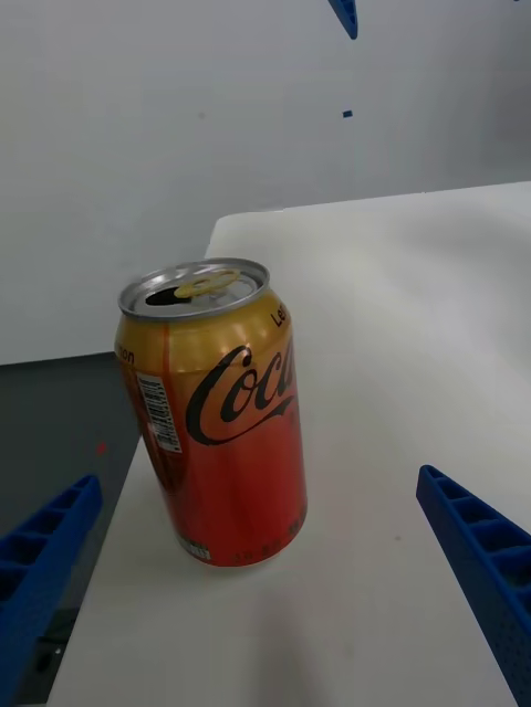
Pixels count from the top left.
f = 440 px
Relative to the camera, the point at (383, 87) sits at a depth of 1.32m.
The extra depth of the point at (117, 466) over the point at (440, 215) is 0.67m.
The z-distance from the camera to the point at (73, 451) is 1.39m.
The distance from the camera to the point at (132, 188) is 1.45m.
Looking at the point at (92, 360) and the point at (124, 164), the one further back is the point at (92, 360).
